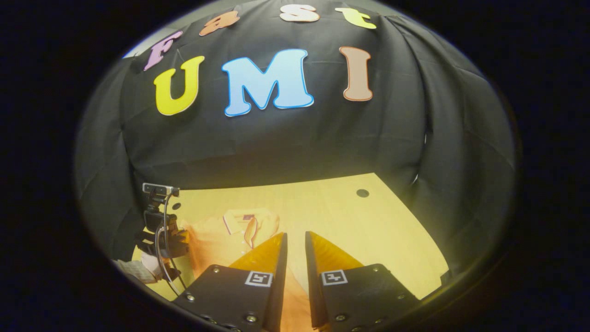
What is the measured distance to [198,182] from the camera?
2.156ft

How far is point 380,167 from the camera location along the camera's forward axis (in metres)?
0.66

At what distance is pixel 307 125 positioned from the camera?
57.0cm

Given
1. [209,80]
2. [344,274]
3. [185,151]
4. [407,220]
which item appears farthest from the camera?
[185,151]

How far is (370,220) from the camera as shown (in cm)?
42.4

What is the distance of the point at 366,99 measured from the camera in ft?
1.70

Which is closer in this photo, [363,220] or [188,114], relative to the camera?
[363,220]

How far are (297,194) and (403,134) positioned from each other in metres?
0.61

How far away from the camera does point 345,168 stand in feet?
2.21

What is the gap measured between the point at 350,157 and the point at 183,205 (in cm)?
83.1

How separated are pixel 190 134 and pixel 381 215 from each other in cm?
87.8

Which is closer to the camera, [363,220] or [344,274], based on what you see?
[344,274]

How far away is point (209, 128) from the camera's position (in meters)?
0.54

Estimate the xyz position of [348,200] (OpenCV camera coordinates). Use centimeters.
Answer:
(20.4, 13.4, 53.5)

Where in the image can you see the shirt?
[216, 239]

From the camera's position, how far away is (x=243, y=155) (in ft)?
2.00

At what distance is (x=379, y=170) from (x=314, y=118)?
445mm

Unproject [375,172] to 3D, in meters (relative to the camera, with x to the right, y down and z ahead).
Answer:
(0.413, 0.017, 0.689)
